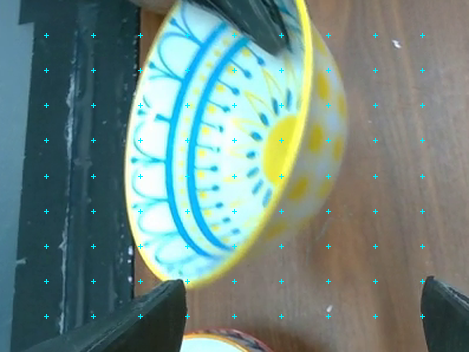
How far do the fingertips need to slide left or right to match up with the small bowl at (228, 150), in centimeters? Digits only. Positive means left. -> 3.6
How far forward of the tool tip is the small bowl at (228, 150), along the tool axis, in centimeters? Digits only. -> 9.1
